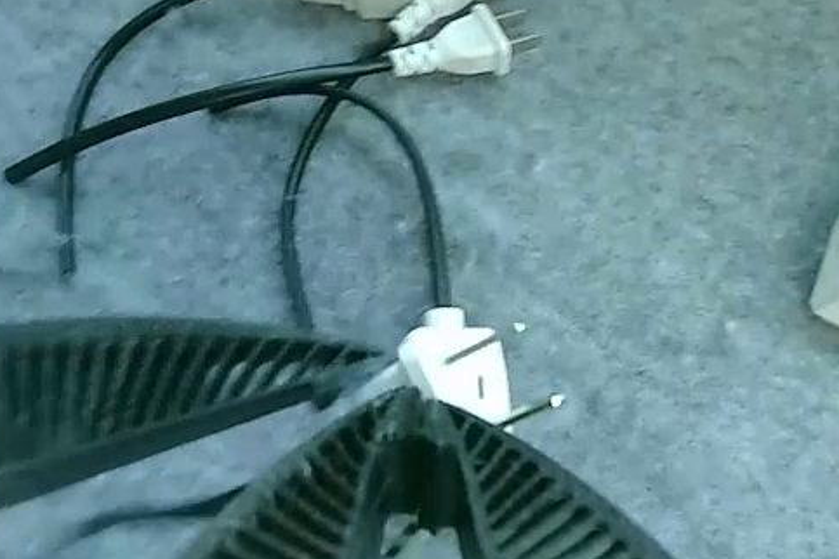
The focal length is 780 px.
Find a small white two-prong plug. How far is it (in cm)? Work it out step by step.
Location: (475, 44)
Endpoints: (464, 16), (465, 74)
Size in pixels = sqrt((465 - 464)**2 + (74 - 16)**2) = 58 px
Physical size ~ 1.6 cm
Depth = focal length * physical size / size in pixels = 780 * 1.6 / 58 = 21.5 cm
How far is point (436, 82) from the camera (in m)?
0.24
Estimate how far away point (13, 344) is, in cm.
10.5
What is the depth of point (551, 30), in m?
0.24
